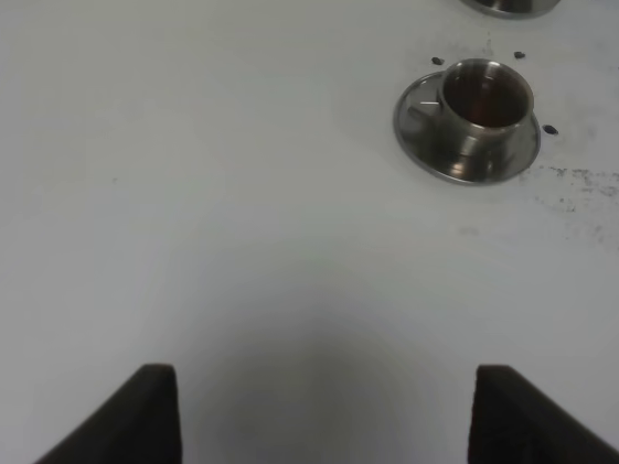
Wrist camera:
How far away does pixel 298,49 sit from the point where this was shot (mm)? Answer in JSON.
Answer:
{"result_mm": 480}
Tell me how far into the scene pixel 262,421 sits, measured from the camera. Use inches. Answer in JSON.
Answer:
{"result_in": 13.4}
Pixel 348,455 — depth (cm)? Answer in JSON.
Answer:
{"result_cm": 33.6}
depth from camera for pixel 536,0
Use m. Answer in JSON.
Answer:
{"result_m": 0.525}
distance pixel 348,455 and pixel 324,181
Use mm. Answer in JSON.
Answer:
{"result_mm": 168}
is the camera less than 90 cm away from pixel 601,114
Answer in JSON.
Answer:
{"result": true}
